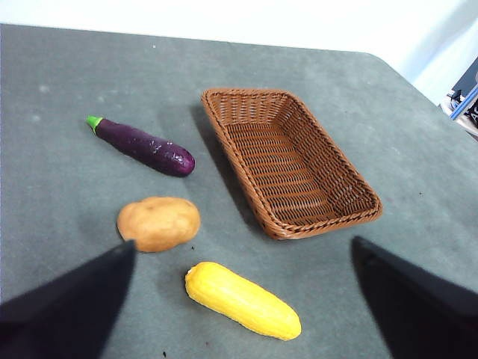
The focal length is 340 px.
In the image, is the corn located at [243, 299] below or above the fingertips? Below
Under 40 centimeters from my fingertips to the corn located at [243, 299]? Yes
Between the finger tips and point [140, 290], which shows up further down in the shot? Point [140, 290]
